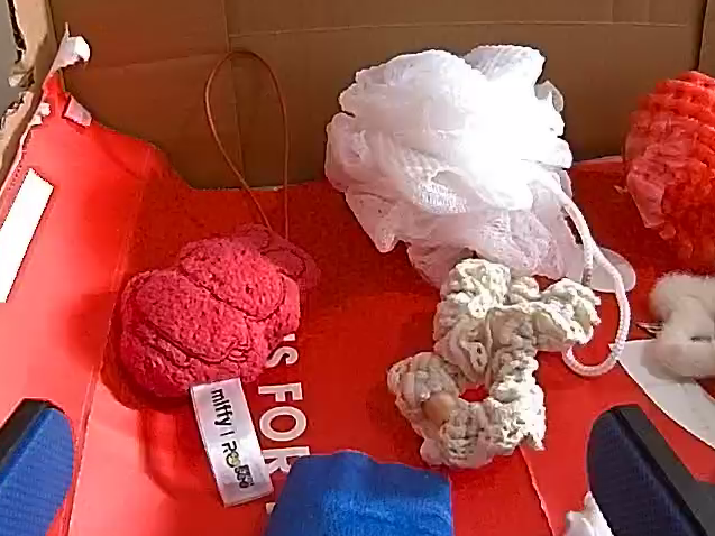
- Which way should I push the red knit ball to get it farther from the cream crochet scrunchie: left or right, from the camera's view?
= left
- Does dragging the cream crochet scrunchie rightward take it away from the middle of the image?
= yes
- Would the left arm have the shorter reach to the red knit ball, if arms stood at the photo's left and right edges?
= yes
